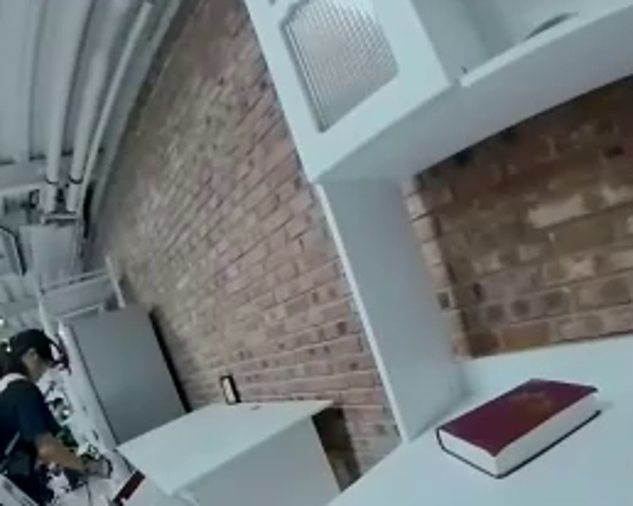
Estimate the camera's range to point (177, 180).
70.2 in
From point (406, 485), how far is point (533, 153)?
25.4 in
Is point (406, 485) out past 43 in from the camera? Return a boolean.
false
What's the depth to point (40, 187)?
102.9 in
Looking at this photo, is point (222, 266) or point (450, 359) farther from where the picture was taken?
point (222, 266)
For this image, determine the depth of point (526, 487).
13.4 in
